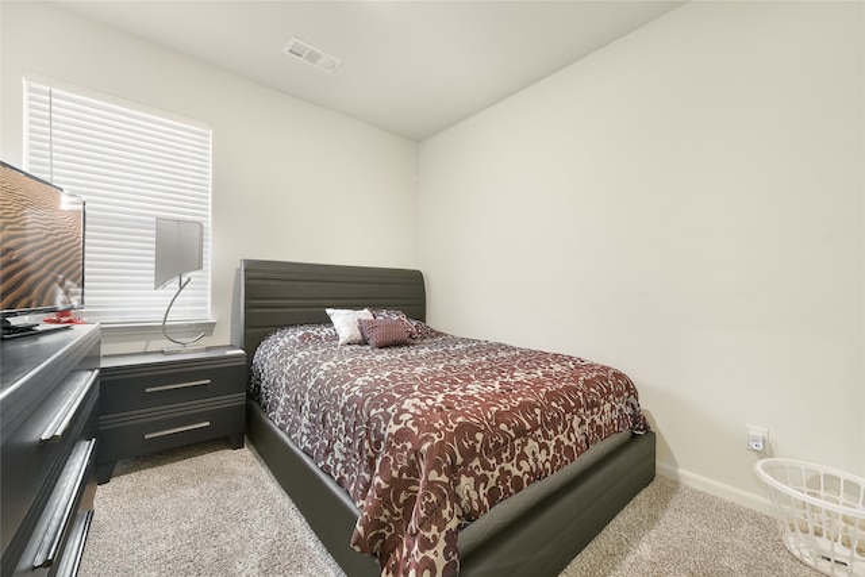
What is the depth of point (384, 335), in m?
2.51
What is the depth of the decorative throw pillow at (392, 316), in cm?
289.8
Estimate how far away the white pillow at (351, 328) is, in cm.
257.6
